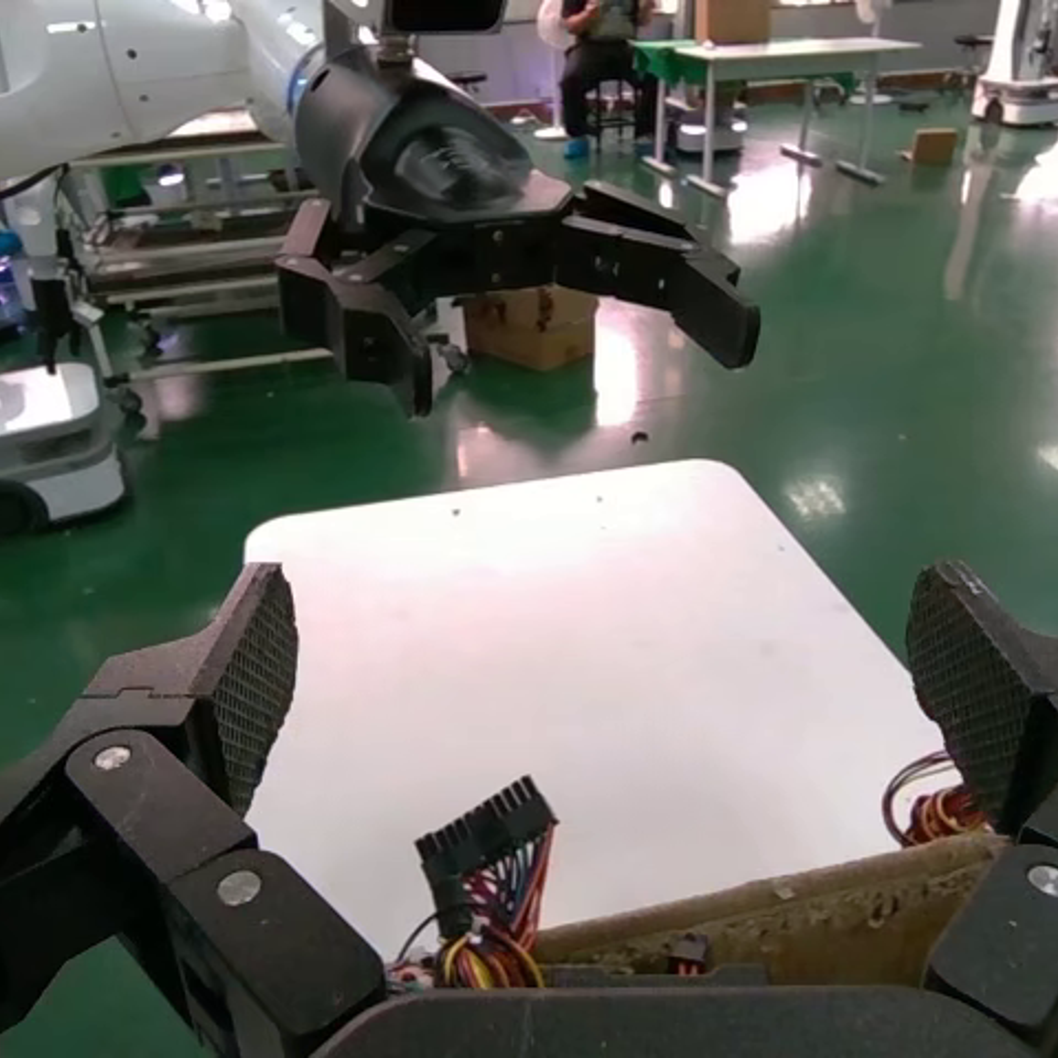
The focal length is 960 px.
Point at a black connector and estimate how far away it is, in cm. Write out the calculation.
Position in the image: (512, 816)
Edges: (432, 891), (553, 819)
Size in the image = √((553 − 432)² + (891 − 819)²) = 141 px
True size ≈ 5.1 cm
Distance from the camera = focal length × true size ÷ size in the image = 960 × 5.1 ÷ 141 = 34.7 cm
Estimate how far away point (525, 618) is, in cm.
92.8
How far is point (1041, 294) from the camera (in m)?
3.623
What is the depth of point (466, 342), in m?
3.311
